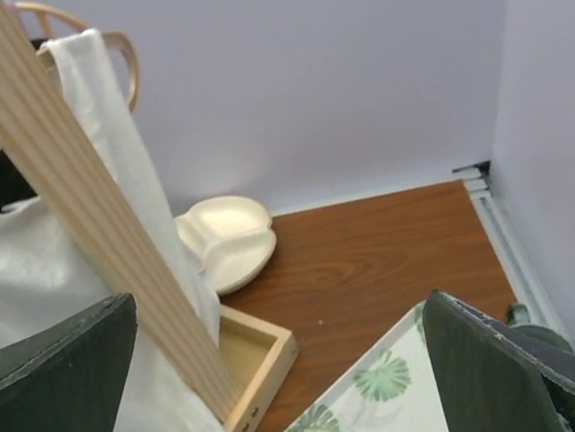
What is the Euclidean distance between the surface at (331,246) and the surface at (44,415)? Give it in centimetres. Approximately 71.4 cm
Tell me which of the surface at (278,44) and the surface at (44,415) is more distant from the lens. The surface at (278,44)
closer one? the surface at (331,246) / the surface at (146,232) The surface at (146,232)
Work out how far the surface at (96,210) is from the camera's viewpoint. Give it in centimetres. Approximately 35.8 cm
What's the as-the-crow-flies distance from the surface at (32,292) to the surface at (278,44)? Give it in centimetres. Approximately 50.8 cm
